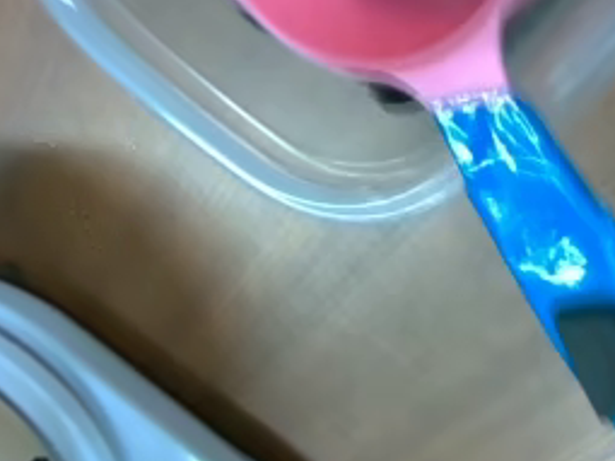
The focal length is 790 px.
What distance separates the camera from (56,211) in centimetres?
32.3

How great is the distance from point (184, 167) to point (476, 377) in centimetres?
12.5

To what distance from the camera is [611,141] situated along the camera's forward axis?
0.206 meters

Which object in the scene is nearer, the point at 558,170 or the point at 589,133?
the point at 558,170

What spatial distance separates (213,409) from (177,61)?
19.9cm

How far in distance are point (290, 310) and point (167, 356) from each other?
0.234 feet

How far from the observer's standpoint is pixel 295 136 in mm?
252

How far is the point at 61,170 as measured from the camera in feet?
1.018

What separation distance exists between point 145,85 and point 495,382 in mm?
160

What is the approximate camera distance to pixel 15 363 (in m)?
0.326

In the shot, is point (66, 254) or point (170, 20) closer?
point (170, 20)

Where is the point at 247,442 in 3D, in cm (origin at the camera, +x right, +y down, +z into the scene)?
(-2.4, 9.1, 34.3)

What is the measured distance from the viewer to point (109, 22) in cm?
17.4

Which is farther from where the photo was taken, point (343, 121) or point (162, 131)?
point (162, 131)

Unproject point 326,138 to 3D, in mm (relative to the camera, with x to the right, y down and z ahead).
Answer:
(7, -29, 248)

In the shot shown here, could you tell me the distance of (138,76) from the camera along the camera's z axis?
0.568 feet

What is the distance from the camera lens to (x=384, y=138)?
238mm

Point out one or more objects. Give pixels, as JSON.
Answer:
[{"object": "clear tub", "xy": [107, 59]}]
